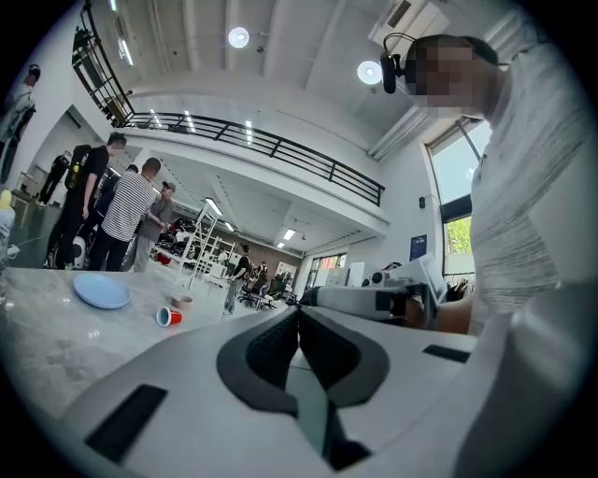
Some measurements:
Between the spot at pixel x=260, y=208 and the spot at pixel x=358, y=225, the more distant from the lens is the spot at pixel x=260, y=208.
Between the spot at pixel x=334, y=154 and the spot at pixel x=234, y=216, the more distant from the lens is the spot at pixel x=234, y=216.
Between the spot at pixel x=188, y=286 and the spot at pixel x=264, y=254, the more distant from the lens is the spot at pixel x=264, y=254.
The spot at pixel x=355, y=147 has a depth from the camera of three hundred thirty-one centimetres.
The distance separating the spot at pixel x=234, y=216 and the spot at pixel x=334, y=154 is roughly three hundred eighty-four centimetres.
